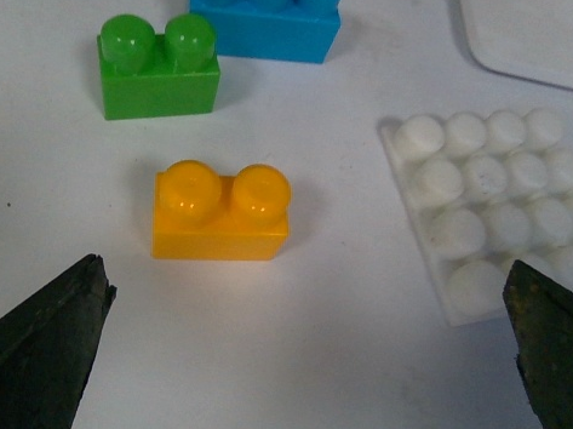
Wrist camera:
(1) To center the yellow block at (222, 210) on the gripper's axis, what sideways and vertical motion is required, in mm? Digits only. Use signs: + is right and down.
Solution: [-24, 51]
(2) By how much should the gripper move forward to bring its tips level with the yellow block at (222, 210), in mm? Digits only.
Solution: 109
